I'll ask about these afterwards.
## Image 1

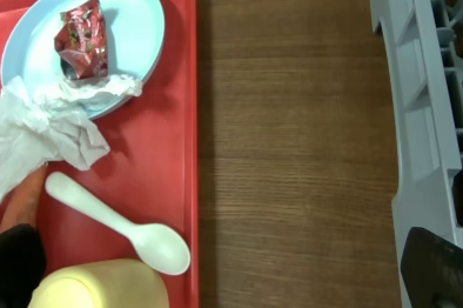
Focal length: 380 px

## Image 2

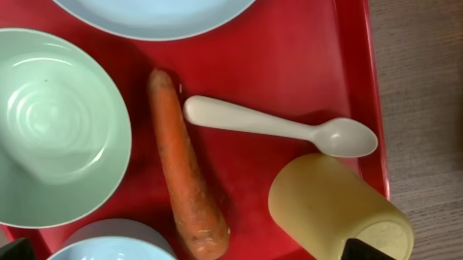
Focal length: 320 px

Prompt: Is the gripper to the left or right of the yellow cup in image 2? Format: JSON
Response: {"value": "left"}

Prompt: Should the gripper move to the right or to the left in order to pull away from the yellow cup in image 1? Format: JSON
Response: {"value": "right"}

